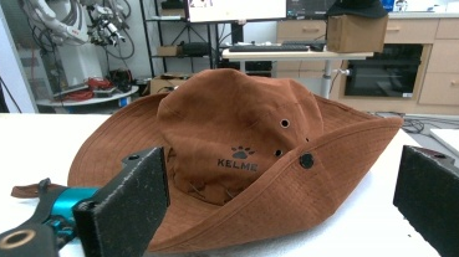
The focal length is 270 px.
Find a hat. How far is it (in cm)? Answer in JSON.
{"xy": [273, 150], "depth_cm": 22.6}
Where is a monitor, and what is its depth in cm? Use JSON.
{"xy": [203, 14], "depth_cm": 166.9}
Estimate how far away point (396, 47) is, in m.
2.415
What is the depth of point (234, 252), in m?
0.196
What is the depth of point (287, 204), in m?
0.179
